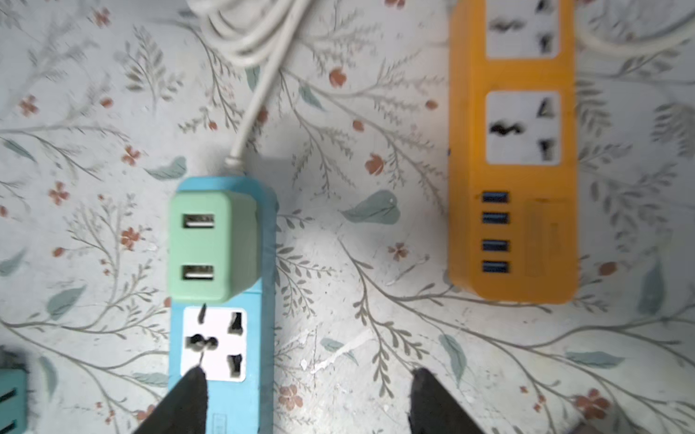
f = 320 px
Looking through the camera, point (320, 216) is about 190 millimetres away.
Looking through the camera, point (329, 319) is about 188 millimetres away.
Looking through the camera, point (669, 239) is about 193 millimetres away.
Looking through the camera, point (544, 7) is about 165 millimetres away.
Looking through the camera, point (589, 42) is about 190 millimetres away.
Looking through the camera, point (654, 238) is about 193 millimetres away.
